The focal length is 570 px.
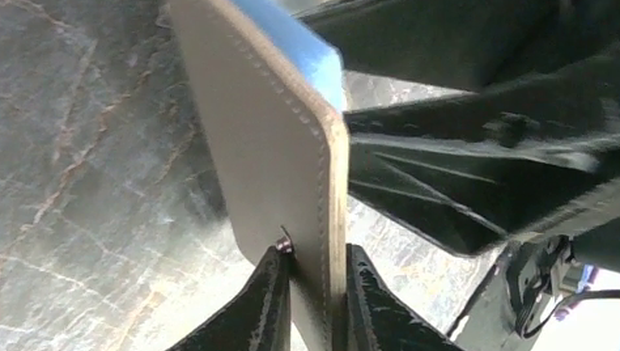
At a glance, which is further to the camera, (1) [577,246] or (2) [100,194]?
(1) [577,246]

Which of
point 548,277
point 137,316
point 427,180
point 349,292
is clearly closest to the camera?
point 349,292

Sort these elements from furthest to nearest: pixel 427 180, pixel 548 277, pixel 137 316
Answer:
pixel 548 277
pixel 137 316
pixel 427 180

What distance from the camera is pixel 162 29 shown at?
0.577 ft

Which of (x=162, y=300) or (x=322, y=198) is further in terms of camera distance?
(x=162, y=300)

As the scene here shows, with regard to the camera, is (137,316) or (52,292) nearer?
(52,292)

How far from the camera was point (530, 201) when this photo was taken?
0.155m

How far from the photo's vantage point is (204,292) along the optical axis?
20.5 centimetres

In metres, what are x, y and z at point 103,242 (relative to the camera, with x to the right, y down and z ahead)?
(-0.063, 0.021, 0.173)

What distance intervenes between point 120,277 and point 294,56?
0.103 m

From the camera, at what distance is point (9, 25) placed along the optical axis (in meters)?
0.145

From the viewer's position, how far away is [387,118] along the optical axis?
0.149 m

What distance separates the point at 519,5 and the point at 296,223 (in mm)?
94

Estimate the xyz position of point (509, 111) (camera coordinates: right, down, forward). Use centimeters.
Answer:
(4.7, -1.5, 13.2)

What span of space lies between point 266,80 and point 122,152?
77 millimetres

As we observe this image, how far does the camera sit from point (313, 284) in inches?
5.23

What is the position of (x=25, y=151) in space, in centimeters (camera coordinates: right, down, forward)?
(-7.6, -0.6, 15.3)

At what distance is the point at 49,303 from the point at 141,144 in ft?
0.176

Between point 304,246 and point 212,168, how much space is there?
76 millimetres

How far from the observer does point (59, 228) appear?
16.3 cm

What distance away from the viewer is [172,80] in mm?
181

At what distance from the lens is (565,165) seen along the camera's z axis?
5.37 inches
